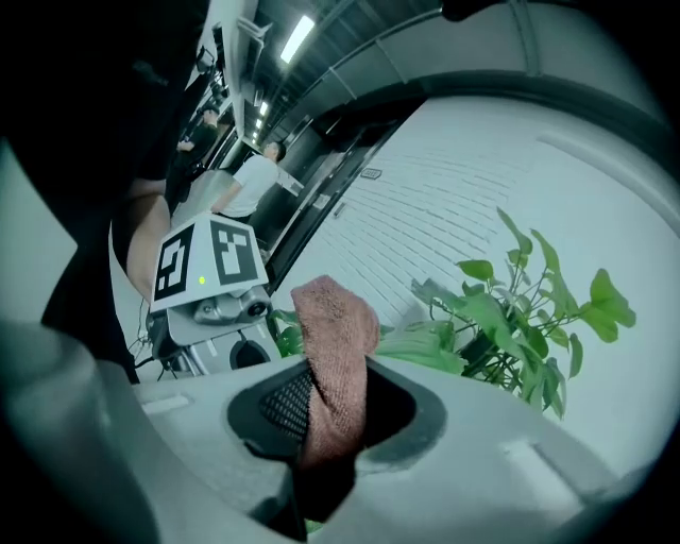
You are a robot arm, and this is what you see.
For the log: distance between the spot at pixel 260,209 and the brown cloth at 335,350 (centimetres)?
About 327 cm apart.
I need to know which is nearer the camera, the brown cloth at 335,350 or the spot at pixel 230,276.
The closer one is the brown cloth at 335,350.
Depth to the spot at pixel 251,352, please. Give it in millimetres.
Looks like 133 mm.
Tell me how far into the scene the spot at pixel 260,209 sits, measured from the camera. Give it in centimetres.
Roughly 272 cm from the viewpoint.
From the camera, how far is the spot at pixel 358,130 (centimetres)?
I'd say 207 cm.
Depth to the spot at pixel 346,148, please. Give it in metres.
Maybe 2.18 m.
